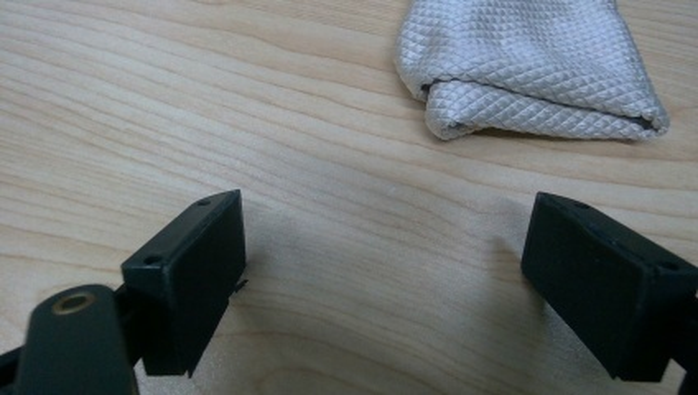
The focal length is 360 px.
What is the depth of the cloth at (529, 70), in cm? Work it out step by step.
True size ≈ 8.3 cm
Edge pixels: (397, 70), (644, 70)
Apparent size = 644 - 397 = 247 px
Depth = focal length × true size / apparent size = 360 × 8.3 / 247 = 12.1 cm
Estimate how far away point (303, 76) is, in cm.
13.6
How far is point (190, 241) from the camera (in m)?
0.063
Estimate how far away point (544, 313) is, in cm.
9.6
